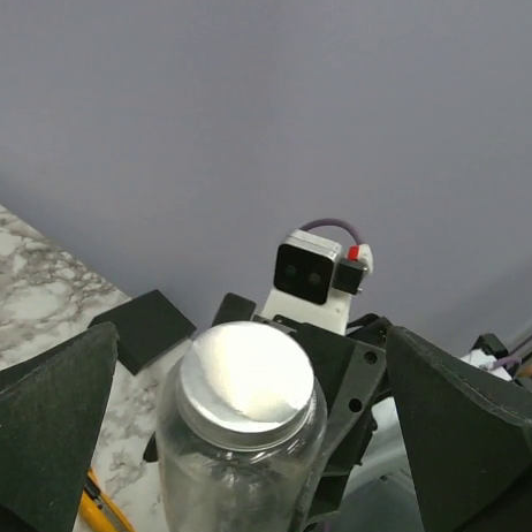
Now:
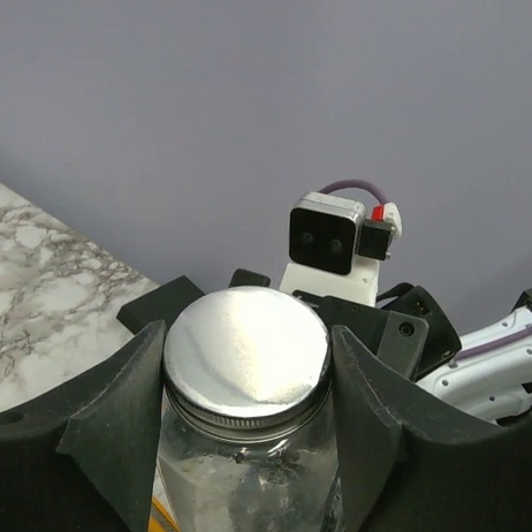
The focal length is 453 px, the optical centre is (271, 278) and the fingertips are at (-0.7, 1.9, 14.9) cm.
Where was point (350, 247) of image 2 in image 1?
[327, 281]
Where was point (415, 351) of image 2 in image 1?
[376, 377]
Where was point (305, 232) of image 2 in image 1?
[289, 264]
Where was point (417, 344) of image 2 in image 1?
[378, 372]
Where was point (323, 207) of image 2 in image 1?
[306, 245]
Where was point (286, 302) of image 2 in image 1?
[277, 336]
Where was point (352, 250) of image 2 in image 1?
[329, 284]
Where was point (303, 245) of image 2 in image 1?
[286, 276]
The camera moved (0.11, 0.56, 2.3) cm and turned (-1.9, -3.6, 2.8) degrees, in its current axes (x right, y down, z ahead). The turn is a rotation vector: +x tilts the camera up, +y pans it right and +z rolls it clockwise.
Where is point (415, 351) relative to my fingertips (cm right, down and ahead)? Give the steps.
Match in image 1: (376, 377)
Lens distortion: small
Without the rotation = (376, 377) rotated by (1.9, 3.6, -2.8) degrees = (410, 357)
Disparity in y = 357 - 351 = 6 px, too small to triangulate
Estimated depth ≈ 22.5 cm
Right of the camera = (x - centre x) × depth / focal length = (415 - 271) × 22.5 / 453 = 7.2 cm
Down from the camera = (y - centre y) × depth / focal length = (351 - 278) × 22.5 / 453 = 3.6 cm
From the fingertips = (right, down, depth) - fingertips = (7.2, 3.6, 22.5) - (-0.7, 1.9, 14.9) = (7.9, 1.7, 7.6) cm
Between the fingers? no
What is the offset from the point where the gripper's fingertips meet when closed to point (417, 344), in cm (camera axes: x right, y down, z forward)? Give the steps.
Match in image 1: (378, 372)
Lens distortion: small
Without the rotation = (378, 372) rotated by (1.9, 3.6, -2.8) degrees = (412, 352)
Disparity in y = 352 - 344 = 8 px, too small to triangulate
Estimated depth ≈ 22.6 cm
Right of the camera = (x - centre x) × depth / focal length = (417 - 271) × 22.6 / 453 = 7.3 cm
Down from the camera = (y - centre y) × depth / focal length = (344 - 278) × 22.6 / 453 = 3.3 cm
From the fingertips = (right, down, depth) - fingertips = (7.3, 3.3, 22.6) - (-0.7, 1.9, 14.9) = (8.0, 1.4, 7.7) cm
Between the fingers? no
